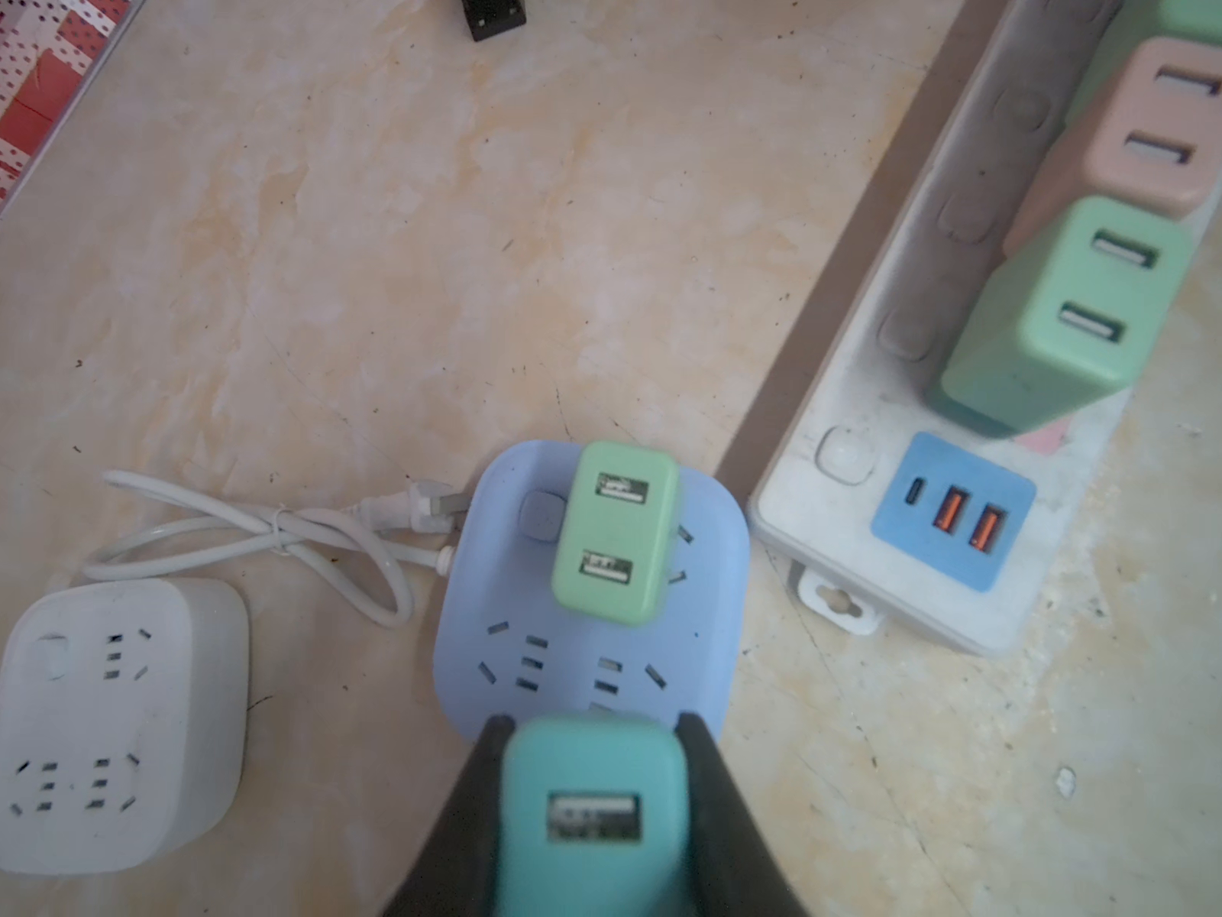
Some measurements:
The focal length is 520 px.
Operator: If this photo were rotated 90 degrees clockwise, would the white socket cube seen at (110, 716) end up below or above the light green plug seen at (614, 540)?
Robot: Above.
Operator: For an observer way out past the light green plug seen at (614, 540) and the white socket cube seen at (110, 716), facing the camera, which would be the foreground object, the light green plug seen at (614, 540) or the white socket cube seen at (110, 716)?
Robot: The white socket cube.
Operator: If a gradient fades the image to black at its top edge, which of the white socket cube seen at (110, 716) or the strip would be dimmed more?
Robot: The strip.
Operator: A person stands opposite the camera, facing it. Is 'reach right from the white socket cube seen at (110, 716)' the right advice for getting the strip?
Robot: No.
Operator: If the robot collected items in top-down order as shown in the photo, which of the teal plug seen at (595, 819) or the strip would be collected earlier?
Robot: The strip.
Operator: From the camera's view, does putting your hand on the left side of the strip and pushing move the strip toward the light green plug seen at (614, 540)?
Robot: No.
